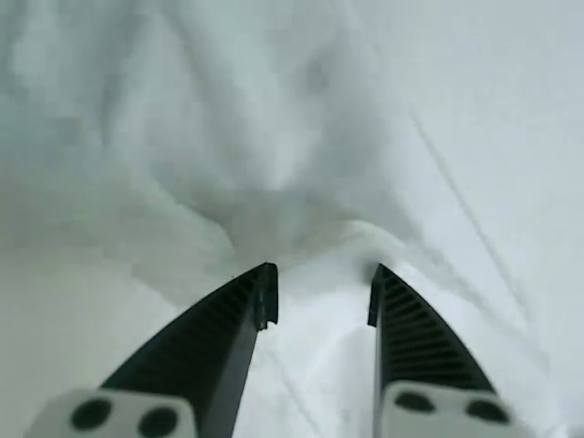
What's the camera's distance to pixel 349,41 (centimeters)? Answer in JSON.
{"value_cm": 13.9}
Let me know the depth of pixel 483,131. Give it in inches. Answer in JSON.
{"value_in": 5.9}
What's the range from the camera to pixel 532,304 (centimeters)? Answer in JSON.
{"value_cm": 17.3}
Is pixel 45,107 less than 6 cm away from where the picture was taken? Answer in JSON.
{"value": false}
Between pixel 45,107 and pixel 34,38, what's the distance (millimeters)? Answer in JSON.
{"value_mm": 22}
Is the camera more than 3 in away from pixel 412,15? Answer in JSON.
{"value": true}
